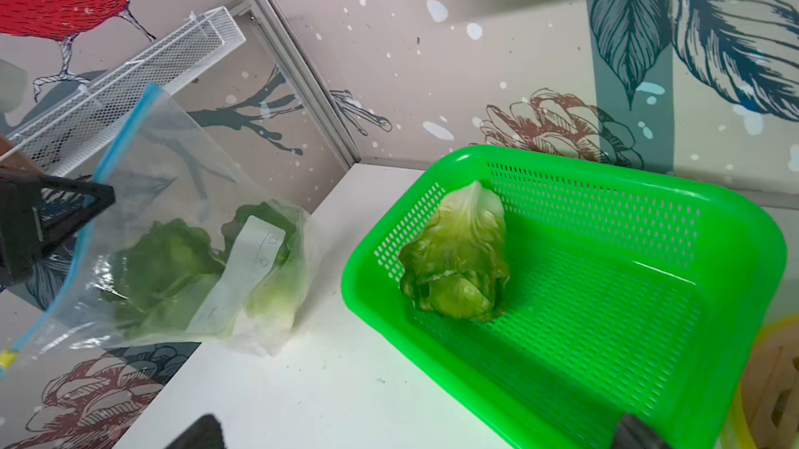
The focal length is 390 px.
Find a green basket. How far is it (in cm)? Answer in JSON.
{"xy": [649, 260], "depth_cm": 41.2}
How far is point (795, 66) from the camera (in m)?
0.375
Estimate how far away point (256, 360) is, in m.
0.582
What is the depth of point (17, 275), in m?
0.265
